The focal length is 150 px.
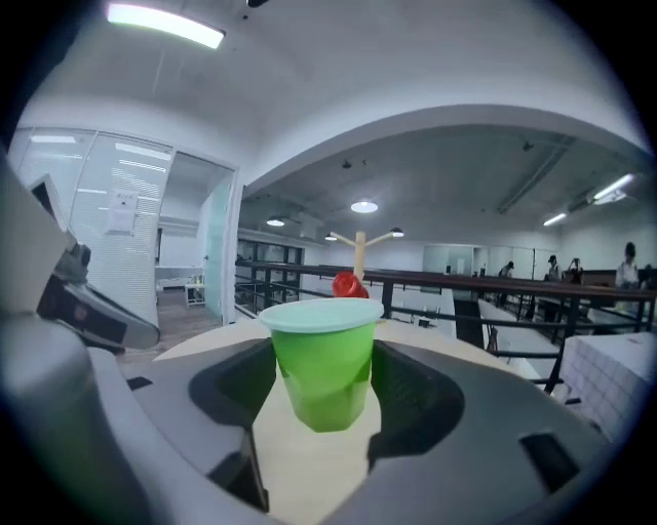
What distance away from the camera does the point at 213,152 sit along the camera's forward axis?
160.2cm

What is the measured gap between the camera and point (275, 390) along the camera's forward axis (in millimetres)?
269

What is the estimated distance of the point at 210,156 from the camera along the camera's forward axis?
1526 mm

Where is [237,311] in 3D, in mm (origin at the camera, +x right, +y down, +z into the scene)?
(-1358, 723, 2142)

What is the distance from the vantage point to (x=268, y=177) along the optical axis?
1847 mm

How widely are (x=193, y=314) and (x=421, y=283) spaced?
3.08m

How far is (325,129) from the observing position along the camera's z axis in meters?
1.21

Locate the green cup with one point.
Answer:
[323,360]

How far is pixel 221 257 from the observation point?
1.90m

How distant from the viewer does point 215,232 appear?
82.00 inches

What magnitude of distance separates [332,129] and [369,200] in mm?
1569

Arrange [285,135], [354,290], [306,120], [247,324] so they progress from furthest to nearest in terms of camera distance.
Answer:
[285,135] > [306,120] > [247,324] > [354,290]

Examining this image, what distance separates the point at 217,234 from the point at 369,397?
8.463ft

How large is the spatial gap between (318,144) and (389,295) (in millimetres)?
1452

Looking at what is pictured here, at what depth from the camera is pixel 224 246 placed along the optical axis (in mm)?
1868

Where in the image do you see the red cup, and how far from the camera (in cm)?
(349, 286), 25.2 cm

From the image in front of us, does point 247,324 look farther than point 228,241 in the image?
No

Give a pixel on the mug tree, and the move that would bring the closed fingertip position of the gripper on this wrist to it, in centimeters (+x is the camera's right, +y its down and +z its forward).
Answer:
[359,245], offset (8.2, -9.5, 23.1)

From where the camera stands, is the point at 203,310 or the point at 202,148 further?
the point at 203,310

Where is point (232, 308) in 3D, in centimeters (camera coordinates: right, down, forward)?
(-133.4, 62.7, 197.4)
